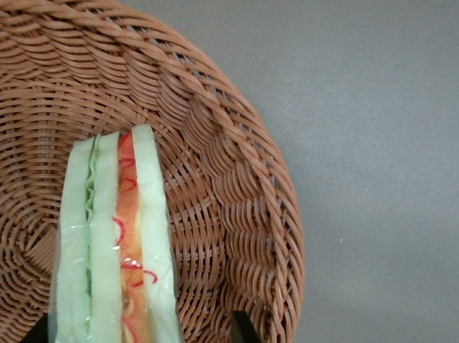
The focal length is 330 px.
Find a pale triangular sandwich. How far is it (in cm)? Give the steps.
Position in the image: (118, 261)
Opposite edges: (57, 255), (172, 255)
Apparent size = 172 − 57 = 115 px
Real size ≈ 4.8 cm
Depth = focal length × real size / apparent size = 330 × 4.8 / 115 = 13.8 cm
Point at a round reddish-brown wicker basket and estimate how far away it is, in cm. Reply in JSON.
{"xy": [240, 177], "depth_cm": 17.5}
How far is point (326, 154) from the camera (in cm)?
21.5
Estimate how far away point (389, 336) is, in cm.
23.5
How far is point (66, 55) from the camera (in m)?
0.18
